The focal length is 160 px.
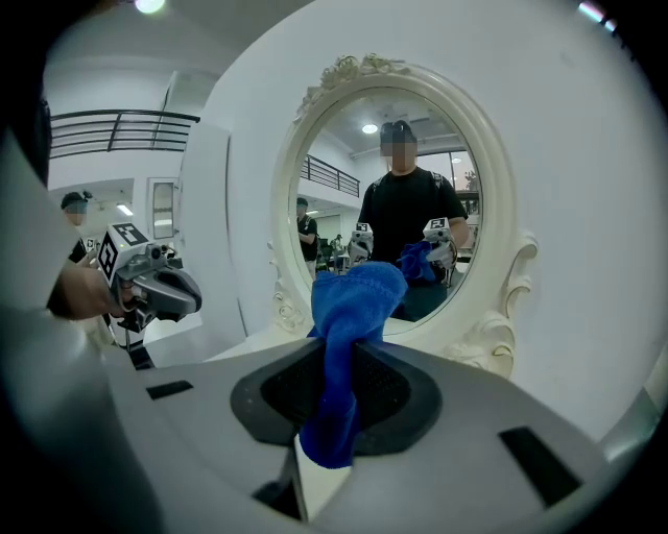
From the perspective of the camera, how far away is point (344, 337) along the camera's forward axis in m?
0.097

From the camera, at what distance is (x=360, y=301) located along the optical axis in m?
0.102

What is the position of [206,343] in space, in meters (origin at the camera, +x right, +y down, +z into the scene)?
(-0.778, 0.475, 0.723)

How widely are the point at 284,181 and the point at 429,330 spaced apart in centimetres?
51.0

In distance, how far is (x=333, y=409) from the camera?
0.094m

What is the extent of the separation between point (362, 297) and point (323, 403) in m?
0.087

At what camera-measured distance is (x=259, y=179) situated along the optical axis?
56.2 cm

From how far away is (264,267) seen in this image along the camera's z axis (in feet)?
2.064

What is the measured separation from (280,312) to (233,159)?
0.902m

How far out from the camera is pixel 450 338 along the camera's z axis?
22.7 cm

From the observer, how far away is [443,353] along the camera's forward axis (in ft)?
0.784

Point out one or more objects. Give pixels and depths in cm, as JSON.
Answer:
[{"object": "blue cloth", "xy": [348, 333], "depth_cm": 9.7}]

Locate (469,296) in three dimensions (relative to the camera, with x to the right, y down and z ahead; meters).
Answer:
(0.218, 0.054, 0.213)

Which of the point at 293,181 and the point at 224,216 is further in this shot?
the point at 224,216

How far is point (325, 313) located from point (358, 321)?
23 mm

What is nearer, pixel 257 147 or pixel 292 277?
pixel 292 277

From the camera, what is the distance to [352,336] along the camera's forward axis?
9.7 cm

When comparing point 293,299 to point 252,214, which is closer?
point 293,299
